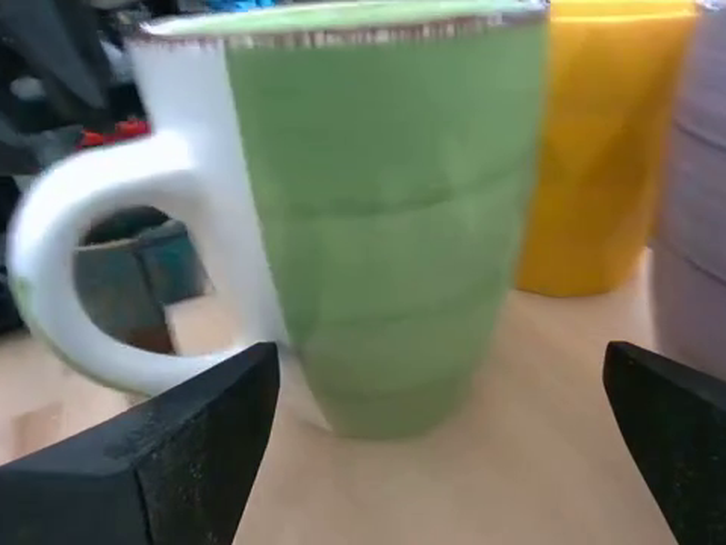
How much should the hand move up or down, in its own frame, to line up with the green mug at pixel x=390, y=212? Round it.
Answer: up: 3 cm
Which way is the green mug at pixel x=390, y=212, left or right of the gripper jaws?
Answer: left
